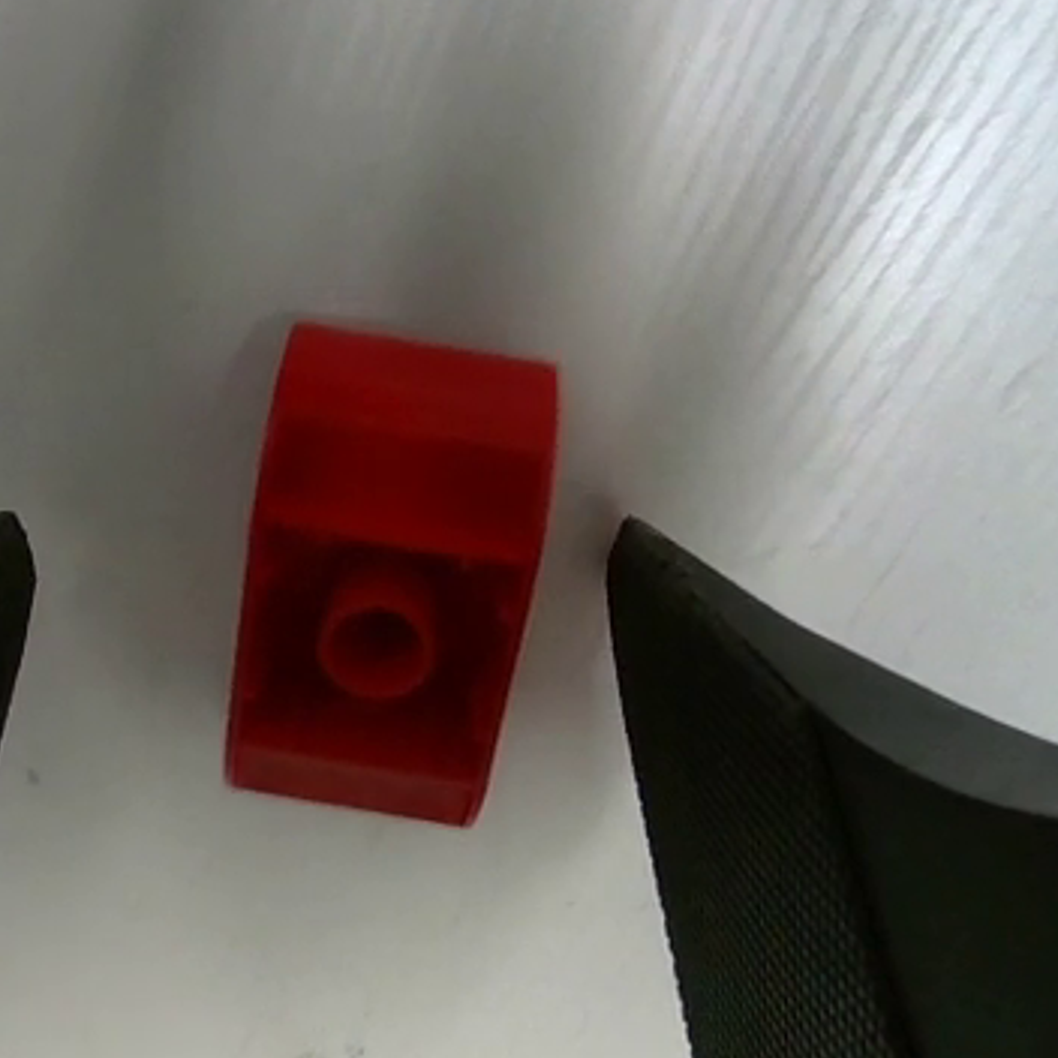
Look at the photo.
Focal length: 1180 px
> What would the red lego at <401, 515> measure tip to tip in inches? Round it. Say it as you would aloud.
Two inches.
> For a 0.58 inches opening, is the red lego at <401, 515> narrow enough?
Nope.
